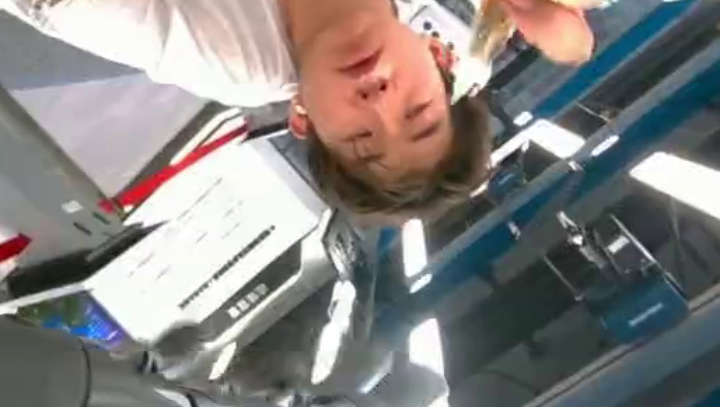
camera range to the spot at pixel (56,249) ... 133 centimeters
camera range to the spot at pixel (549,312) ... 354 centimeters
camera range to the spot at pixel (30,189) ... 130 centimeters
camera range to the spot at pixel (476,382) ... 355 centimeters
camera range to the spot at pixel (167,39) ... 60 centimeters
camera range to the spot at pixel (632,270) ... 208 centimeters
